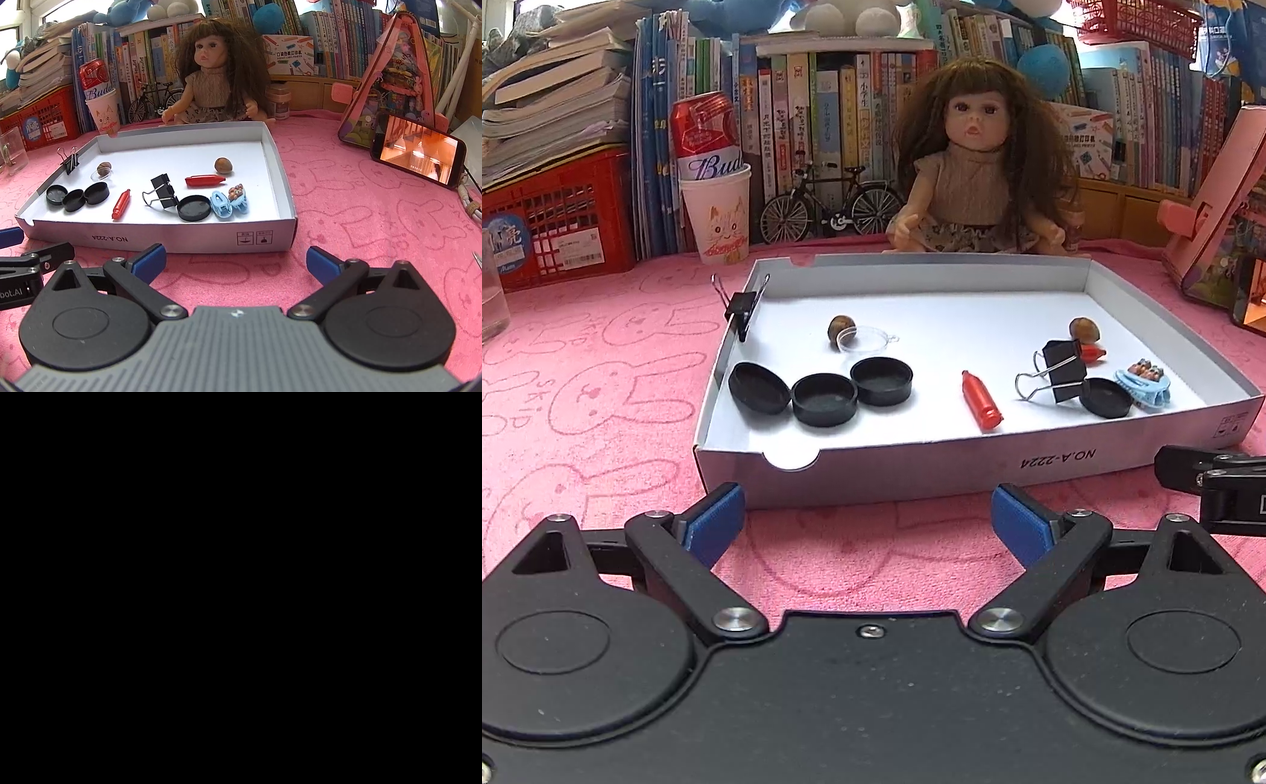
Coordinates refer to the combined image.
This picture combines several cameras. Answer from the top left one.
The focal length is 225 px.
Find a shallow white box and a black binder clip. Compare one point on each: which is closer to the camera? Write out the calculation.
Shallow white box: pixel (192, 238), depth ≈ 16.3 cm
Black binder clip: pixel (164, 192), depth ≈ 21.3 cm
Compare the depths: 16.3 < 21.3
Answer: shallow white box
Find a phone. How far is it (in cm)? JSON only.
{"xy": [416, 151], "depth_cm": 25.7}
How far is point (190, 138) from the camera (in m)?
0.35
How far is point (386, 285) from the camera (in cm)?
6.3
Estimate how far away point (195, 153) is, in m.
0.32
